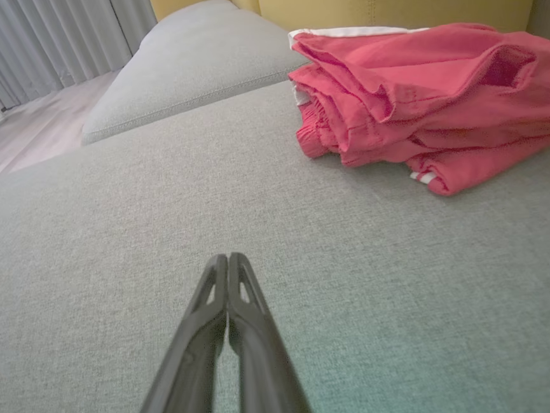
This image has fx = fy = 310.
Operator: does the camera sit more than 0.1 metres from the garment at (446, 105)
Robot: yep
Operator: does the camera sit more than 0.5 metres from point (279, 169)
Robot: nope
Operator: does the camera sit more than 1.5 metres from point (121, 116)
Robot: nope
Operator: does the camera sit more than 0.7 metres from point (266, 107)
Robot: nope
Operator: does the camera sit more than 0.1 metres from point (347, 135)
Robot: yep
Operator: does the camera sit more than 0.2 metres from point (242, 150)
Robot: yep
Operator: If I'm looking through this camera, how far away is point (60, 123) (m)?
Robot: I'd estimate 2.136 metres.
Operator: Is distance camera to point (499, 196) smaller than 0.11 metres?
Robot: nope
